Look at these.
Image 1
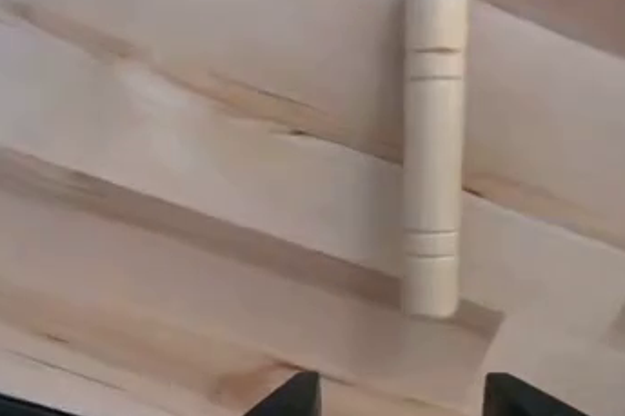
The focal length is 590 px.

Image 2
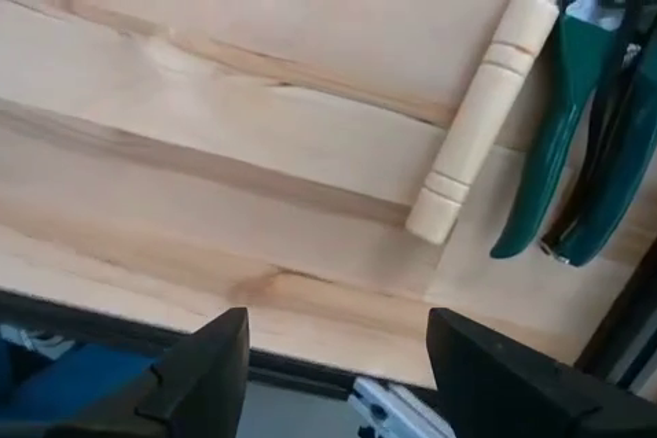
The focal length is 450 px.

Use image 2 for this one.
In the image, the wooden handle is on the right.
